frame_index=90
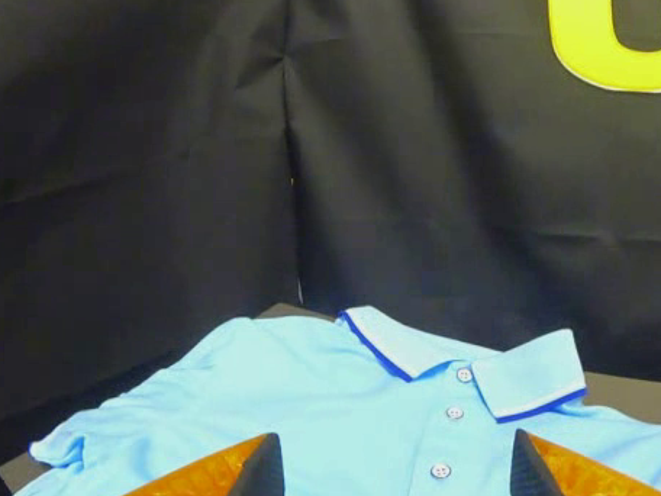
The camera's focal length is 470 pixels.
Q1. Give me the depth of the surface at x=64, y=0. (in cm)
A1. That's 53.7 centimetres.

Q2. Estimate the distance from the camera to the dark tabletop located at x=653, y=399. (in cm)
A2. I'd estimate 23.4 centimetres.

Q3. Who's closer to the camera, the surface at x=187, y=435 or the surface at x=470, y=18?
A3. That's the surface at x=187, y=435.

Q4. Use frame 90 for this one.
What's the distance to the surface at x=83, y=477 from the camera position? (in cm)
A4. The camera is 19.6 centimetres from the surface at x=83, y=477.

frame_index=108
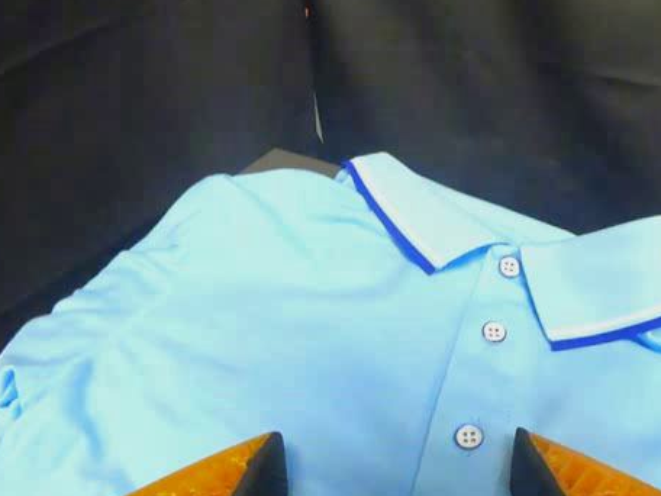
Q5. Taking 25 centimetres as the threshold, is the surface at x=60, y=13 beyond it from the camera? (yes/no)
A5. Yes.

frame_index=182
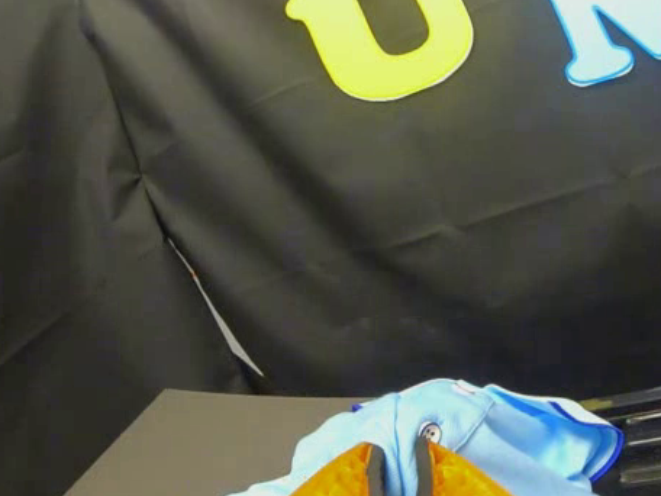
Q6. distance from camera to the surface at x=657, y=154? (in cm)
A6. It's about 62.8 centimetres away.

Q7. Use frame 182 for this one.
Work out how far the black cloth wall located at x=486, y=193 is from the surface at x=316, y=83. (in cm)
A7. I get 40.2 centimetres.

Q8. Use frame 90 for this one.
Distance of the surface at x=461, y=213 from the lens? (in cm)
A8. 83.1 centimetres, roughly.

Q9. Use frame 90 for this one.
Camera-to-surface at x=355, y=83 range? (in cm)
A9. About 81.4 centimetres.

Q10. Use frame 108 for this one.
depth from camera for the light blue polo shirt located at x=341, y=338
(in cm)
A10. 18.1 centimetres or so.

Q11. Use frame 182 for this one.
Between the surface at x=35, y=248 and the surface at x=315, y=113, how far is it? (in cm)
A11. They're about 63.9 centimetres apart.

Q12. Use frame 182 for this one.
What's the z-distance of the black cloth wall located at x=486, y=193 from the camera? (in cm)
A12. Approximately 80.9 centimetres.

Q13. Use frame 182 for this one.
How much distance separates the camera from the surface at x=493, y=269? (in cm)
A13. Depth: 85.5 centimetres.

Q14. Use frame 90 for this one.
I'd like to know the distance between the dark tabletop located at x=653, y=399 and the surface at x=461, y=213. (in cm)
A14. It comes to 62.5 centimetres.

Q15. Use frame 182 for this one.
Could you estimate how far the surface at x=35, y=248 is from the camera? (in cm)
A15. The depth is 82.3 centimetres.

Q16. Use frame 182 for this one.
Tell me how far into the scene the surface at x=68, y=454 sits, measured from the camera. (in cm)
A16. It's about 76.1 centimetres away.

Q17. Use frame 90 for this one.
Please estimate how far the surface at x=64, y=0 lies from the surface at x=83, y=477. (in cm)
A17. roughly 71.1 centimetres

